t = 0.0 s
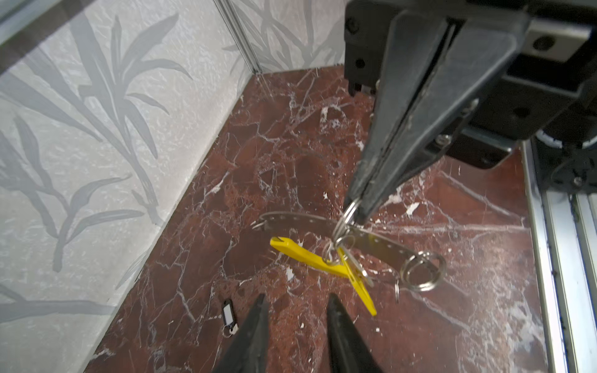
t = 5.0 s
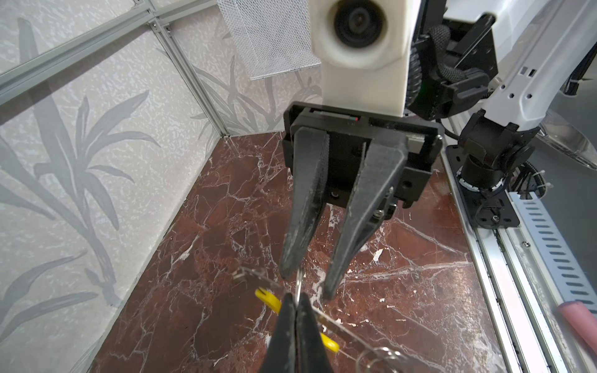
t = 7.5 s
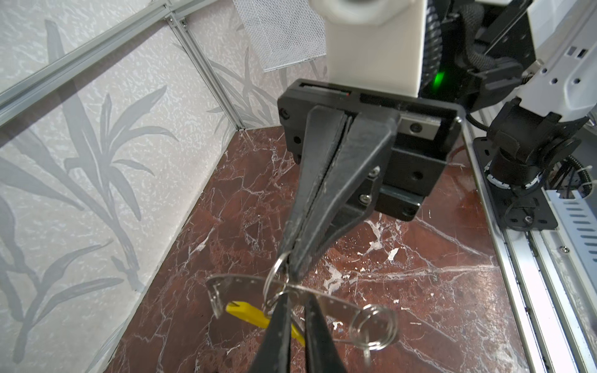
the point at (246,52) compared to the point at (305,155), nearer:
the point at (305,155)
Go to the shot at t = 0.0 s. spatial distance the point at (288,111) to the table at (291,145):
0.127 m
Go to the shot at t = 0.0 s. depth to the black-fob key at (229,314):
0.380 m
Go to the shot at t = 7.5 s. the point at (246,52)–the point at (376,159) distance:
0.705 m
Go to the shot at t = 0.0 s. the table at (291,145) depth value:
0.533 m
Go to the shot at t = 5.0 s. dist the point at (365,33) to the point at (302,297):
0.104 m
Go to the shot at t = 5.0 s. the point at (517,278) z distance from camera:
0.326 m
